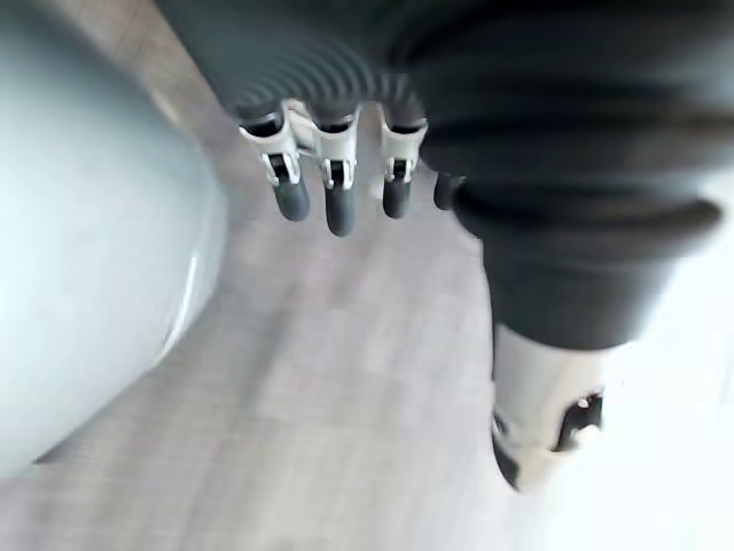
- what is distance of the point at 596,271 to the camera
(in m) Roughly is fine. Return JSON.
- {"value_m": 0.06}
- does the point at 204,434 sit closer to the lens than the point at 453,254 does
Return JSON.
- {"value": true}
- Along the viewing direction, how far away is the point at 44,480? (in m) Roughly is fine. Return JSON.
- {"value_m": 0.42}
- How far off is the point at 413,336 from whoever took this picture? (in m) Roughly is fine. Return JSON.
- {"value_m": 0.72}
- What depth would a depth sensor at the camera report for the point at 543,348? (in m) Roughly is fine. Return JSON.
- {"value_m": 0.07}
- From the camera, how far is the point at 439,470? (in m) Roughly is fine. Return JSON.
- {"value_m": 0.76}
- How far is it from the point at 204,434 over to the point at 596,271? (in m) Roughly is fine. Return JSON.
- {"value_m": 0.59}
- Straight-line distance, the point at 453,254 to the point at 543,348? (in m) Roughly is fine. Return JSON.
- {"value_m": 0.73}
